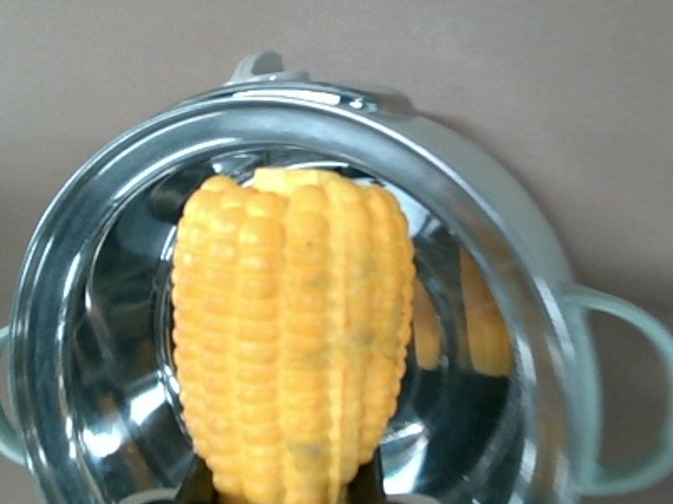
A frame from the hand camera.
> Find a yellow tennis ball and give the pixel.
Not visible
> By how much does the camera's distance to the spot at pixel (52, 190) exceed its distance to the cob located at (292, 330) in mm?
292
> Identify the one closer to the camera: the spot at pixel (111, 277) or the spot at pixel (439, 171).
spot at pixel (439, 171)
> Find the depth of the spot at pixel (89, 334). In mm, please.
289
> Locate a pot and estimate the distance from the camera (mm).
(501, 263), 211mm
